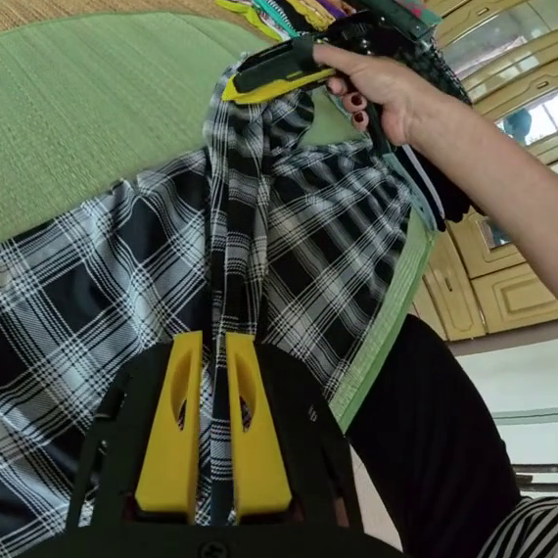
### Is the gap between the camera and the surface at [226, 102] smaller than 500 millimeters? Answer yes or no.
yes

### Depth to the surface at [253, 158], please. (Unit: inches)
11.9 inches

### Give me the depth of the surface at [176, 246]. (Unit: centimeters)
21.4 centimeters

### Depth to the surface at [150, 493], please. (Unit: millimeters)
47 millimeters

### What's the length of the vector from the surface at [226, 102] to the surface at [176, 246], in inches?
9.2 inches

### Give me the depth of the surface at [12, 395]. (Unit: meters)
0.102 meters

